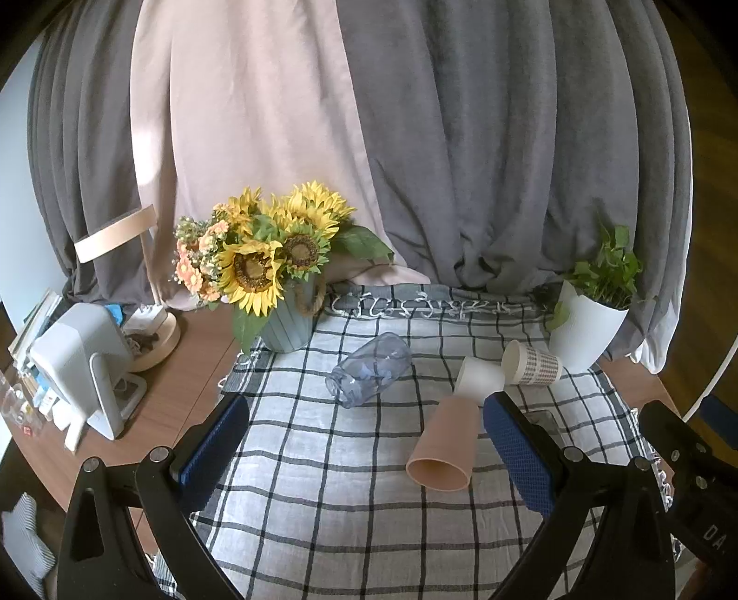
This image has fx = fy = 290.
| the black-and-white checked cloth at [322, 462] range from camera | 31.4 cm |
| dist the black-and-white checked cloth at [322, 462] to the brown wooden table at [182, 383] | 30.0 cm |
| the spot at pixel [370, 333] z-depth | 53.5 cm |
